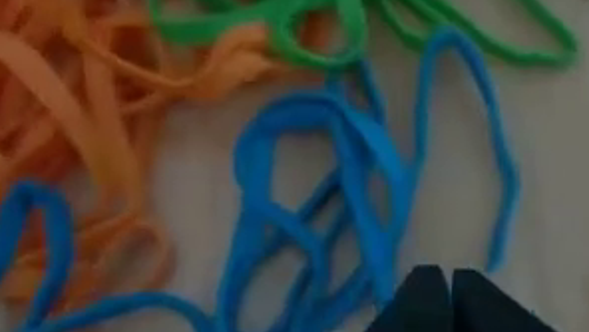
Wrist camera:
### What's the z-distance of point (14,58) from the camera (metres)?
Estimated at 0.15 m.

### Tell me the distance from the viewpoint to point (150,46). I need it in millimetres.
169 mm from the camera.

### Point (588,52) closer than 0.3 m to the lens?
Yes

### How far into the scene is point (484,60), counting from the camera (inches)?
Roughly 7 in from the viewpoint.

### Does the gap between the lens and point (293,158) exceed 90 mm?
Yes

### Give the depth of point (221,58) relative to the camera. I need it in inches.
The depth is 6 in.

